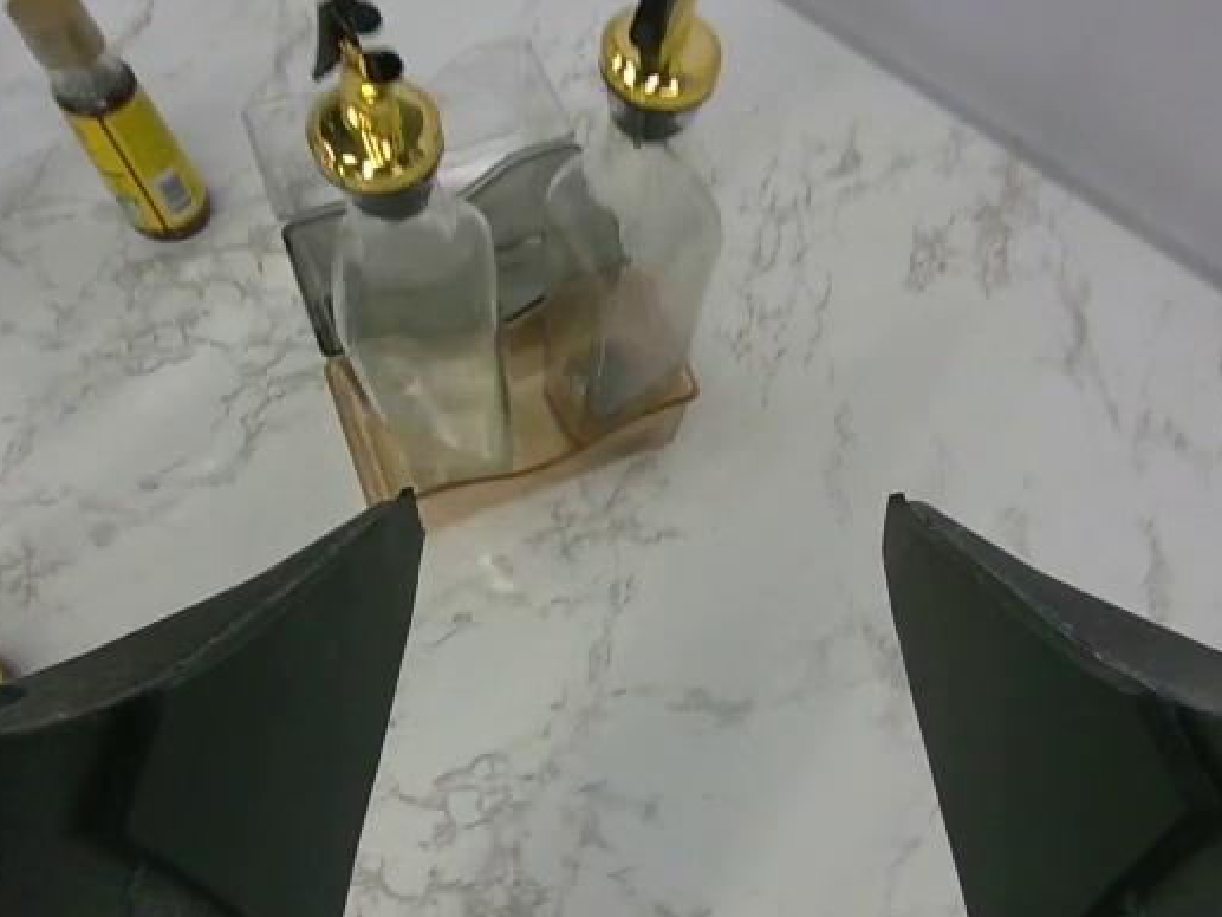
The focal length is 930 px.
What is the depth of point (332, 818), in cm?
11.0
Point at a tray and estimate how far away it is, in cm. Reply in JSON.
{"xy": [547, 454], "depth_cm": 48.7}
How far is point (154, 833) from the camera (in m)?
0.072
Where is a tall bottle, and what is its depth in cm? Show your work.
Position in the image: (634, 218)
Edge pixels: (562, 169), (701, 172)
Apparent size = √((701 - 562)² + (172 - 169)²) = 139 px
Real size ≈ 5.0 cm
Depth = focal length · real size / apparent size = 930 · 5.0 / 139 = 33.5 cm
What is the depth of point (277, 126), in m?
0.561
